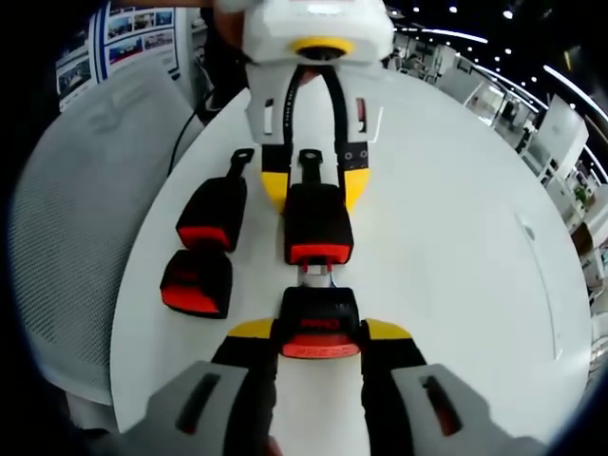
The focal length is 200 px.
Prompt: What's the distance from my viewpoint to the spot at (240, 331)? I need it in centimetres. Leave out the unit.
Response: 8.7

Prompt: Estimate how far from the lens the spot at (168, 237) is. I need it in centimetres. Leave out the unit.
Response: 16.4

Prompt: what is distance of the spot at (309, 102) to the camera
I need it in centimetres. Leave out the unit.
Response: 37.5

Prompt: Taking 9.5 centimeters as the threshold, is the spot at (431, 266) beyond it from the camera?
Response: yep

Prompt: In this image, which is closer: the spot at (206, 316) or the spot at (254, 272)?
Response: spot at (206, 316)

